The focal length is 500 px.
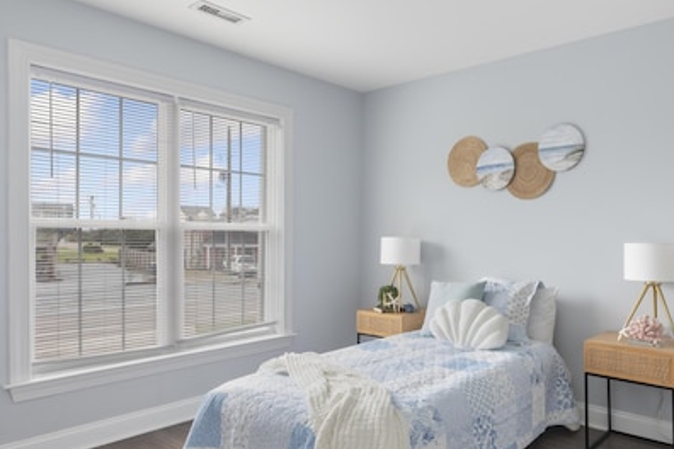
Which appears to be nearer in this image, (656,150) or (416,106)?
(656,150)

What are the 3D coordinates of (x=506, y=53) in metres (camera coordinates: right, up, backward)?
(1.24, 1.23, -3.60)

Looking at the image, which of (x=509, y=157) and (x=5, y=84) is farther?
(x=509, y=157)

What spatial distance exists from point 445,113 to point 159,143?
7.06 feet

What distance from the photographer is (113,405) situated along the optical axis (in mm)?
3253

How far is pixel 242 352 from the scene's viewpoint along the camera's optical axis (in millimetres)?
3871

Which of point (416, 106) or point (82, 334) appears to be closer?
point (82, 334)

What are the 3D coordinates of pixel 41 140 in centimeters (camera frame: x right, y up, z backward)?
(-164, 47, -312)

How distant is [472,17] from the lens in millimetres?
3036

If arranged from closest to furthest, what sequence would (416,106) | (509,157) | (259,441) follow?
(259,441)
(509,157)
(416,106)

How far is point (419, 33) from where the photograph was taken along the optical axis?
332cm

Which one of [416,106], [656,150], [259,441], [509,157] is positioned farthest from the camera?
[416,106]

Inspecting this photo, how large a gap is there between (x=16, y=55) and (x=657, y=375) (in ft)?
12.6

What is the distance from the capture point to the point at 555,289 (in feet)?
10.8

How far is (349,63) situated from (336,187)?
107cm

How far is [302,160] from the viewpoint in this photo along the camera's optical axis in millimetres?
4279

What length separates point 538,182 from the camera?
3.45 metres

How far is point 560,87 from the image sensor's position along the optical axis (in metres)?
3.38

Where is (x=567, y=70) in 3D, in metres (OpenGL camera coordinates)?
(1.59, 1.05, -3.34)

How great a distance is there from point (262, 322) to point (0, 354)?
1703mm

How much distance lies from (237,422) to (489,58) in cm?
302

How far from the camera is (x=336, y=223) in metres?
4.53

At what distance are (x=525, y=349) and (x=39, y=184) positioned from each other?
2987 millimetres
